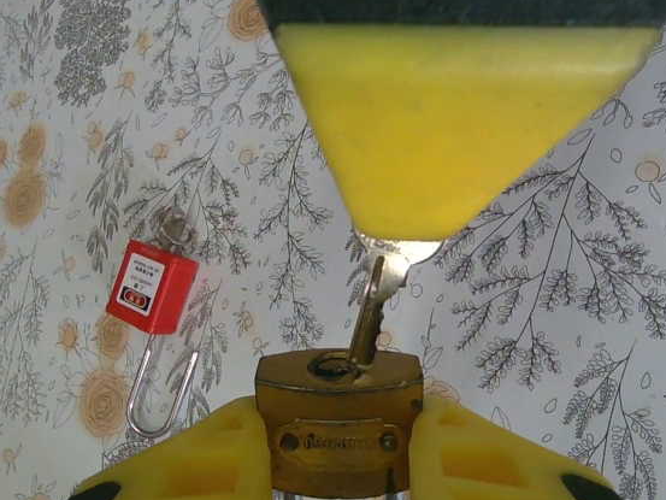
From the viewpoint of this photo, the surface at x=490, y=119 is 47 mm away.
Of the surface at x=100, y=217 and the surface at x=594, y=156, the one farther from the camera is the surface at x=100, y=217.
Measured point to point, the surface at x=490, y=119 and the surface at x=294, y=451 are 64 mm apart.
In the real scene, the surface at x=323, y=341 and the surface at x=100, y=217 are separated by 183 mm, point to point.
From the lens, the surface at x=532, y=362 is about 201 mm away.
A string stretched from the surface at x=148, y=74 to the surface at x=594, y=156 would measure 280 mm.
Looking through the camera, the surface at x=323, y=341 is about 238 mm away.
